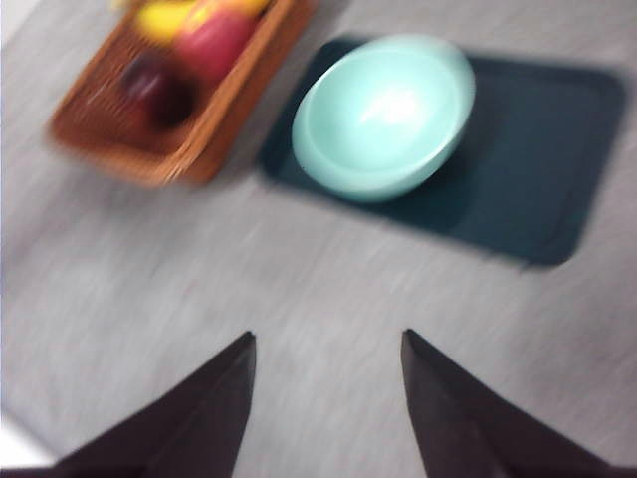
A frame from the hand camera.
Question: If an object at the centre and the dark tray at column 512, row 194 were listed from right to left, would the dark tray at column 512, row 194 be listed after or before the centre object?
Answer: Before.

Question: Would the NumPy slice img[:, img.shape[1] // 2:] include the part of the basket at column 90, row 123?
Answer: No.

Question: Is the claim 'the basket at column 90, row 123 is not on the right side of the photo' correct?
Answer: Yes.

